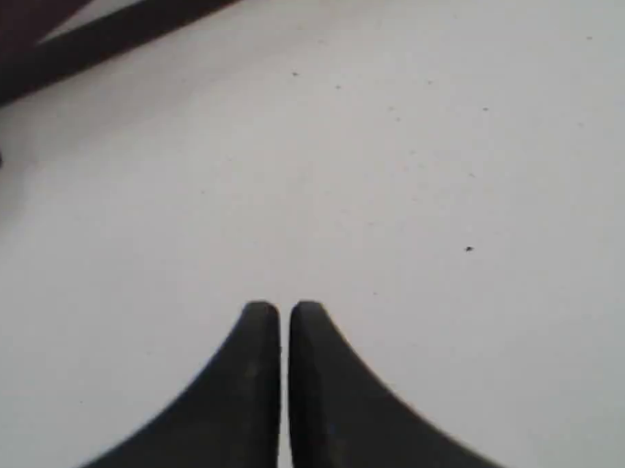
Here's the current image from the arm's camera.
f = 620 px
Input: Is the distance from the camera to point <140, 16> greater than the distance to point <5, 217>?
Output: nope
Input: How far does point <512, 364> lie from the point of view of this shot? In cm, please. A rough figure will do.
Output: 21 cm
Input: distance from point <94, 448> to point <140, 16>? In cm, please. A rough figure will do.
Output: 14 cm
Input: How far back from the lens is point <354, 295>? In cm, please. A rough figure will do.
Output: 20 cm
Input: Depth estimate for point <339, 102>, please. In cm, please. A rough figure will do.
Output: 18 cm
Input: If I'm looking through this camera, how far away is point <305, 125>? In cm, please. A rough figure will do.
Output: 18 cm
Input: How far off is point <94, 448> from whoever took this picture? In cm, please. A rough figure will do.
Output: 21 cm
